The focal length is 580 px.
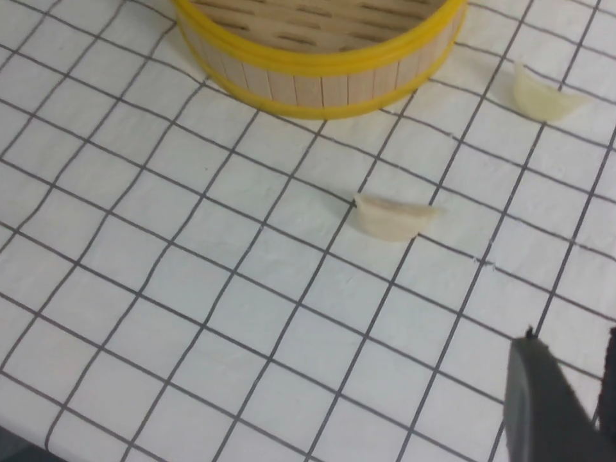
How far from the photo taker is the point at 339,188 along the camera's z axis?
41.2 cm

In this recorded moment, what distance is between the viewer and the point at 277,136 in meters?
0.43

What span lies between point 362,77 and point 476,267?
150mm

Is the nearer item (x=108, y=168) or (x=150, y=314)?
(x=150, y=314)

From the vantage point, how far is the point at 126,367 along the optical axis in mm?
374

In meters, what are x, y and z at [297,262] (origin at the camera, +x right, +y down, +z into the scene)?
(-0.007, 0.021, 0.393)

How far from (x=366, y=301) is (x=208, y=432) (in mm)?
126

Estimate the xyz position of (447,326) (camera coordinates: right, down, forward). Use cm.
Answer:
(9.0, 6.2, 37.0)

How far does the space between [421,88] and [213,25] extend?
15.8 centimetres

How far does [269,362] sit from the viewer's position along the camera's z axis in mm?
369

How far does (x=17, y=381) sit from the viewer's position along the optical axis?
1.231ft

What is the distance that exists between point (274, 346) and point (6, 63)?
0.30 meters

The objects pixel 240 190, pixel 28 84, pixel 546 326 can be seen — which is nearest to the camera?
pixel 546 326

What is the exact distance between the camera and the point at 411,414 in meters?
0.35

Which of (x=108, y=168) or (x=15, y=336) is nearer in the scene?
(x=15, y=336)

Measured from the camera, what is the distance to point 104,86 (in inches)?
17.94

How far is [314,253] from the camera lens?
1.295ft

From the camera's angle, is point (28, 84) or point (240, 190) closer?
point (240, 190)

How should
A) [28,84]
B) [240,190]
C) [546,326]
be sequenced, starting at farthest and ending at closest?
[28,84] → [240,190] → [546,326]

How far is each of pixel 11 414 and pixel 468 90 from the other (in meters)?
0.38

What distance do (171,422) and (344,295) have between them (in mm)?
132

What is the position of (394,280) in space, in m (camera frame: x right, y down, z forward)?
(0.058, 0.033, 0.384)

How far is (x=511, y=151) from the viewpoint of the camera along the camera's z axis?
416mm
